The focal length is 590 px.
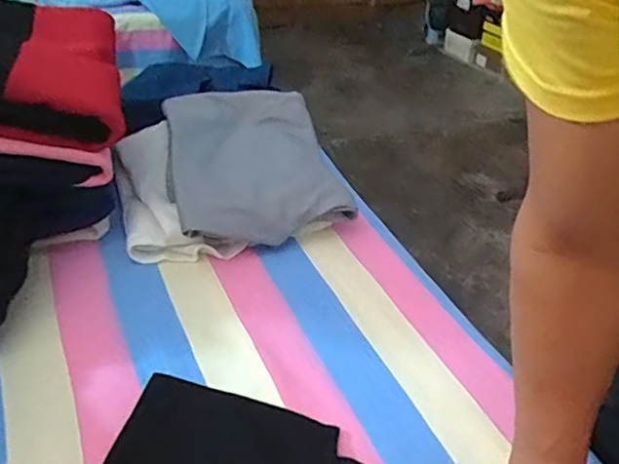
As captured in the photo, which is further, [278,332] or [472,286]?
[472,286]

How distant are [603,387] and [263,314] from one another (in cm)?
31.7

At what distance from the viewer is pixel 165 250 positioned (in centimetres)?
65.9

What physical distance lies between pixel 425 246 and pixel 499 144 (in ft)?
1.990

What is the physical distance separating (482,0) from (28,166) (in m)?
2.248

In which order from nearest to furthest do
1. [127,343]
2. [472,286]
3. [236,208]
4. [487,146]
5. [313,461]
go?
[313,461], [127,343], [236,208], [472,286], [487,146]

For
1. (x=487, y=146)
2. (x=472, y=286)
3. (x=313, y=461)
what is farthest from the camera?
(x=487, y=146)

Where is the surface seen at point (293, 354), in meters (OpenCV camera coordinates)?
(-0.015, 0.117, 0.563)

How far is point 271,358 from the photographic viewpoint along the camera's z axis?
55.5 cm

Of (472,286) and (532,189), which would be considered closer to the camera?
(532,189)

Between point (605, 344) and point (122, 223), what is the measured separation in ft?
1.681

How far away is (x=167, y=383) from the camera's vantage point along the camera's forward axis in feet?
1.685

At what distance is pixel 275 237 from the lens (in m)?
0.674

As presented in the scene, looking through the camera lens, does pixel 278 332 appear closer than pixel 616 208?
No

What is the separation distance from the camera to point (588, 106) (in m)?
0.275

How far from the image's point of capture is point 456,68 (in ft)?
8.029

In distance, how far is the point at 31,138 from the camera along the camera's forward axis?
0.580m

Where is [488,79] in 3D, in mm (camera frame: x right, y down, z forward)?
(721, -613, 2364)

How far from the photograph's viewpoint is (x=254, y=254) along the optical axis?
2.180ft

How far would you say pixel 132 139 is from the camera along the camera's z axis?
2.416 ft

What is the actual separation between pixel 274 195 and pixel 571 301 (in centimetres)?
40.6

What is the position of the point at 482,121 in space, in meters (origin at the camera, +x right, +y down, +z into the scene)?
(0.626, -0.402, 2.136)

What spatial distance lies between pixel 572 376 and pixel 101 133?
48.4 centimetres
